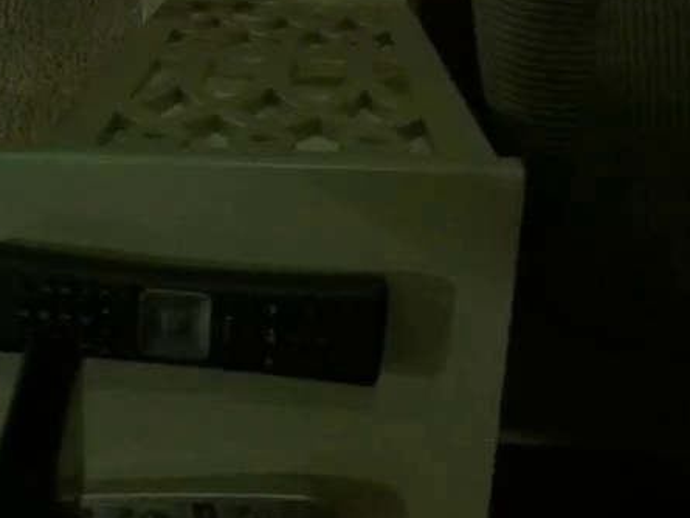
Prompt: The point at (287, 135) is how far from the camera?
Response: 599 millimetres.

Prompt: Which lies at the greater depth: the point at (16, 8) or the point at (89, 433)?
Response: The point at (16, 8).

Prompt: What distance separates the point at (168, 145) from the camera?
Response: 562 millimetres.

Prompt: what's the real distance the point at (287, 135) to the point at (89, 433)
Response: 185 millimetres.

